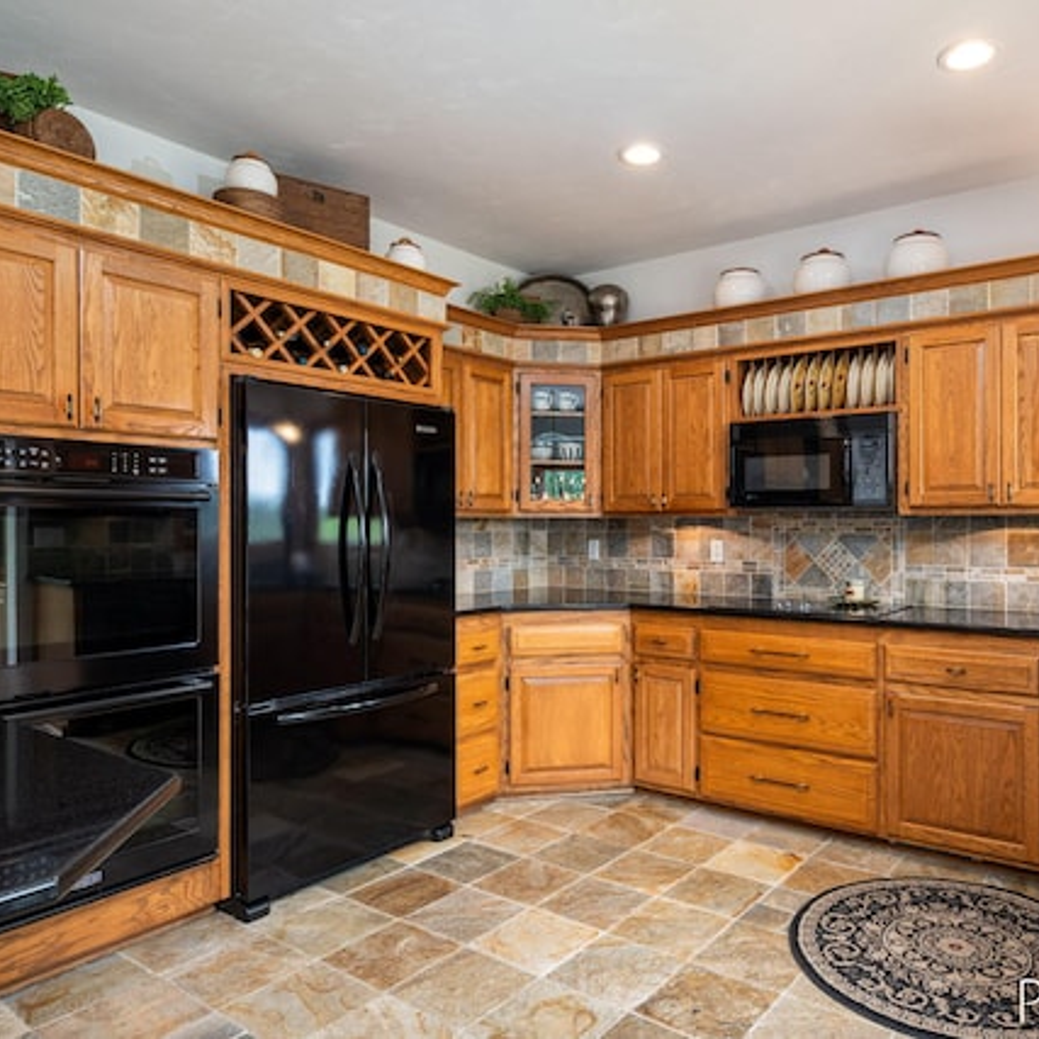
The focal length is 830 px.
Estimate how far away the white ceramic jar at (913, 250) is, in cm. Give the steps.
Endpoints: (888, 256), (948, 255)
True size ≈ 25.7 cm
Size in pixels = √((948 − 888)² + (256 − 255)²) = 60 px
Depth = focal length × true size ÷ size in pixels = 830 × 25.7 ÷ 60 = 355.5 cm
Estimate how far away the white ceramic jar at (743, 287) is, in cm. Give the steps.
Endpoints: (714, 288), (766, 288)
True size ≈ 25.2 cm
Size in pixels = 766 − 714 = 52 px
Depth = focal length × true size ÷ size in pixels = 830 × 25.2 ÷ 52 = 402.2 cm
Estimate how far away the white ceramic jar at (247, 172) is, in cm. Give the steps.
Endpoints: (223, 179), (277, 179)
True size ≈ 18.7 cm
Size in pixels = 277 − 223 = 54 px
Depth = focal length × true size ÷ size in pixels = 830 × 18.7 ÷ 54 = 287.4 cm
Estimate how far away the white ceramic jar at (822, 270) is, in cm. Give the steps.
Endpoints: (795, 273), (850, 273)
True size ≈ 25.5 cm
Size in pixels = 850 − 795 = 55 px
Depth = focal length × true size ÷ size in pixels = 830 × 25.5 ÷ 55 = 384.8 cm
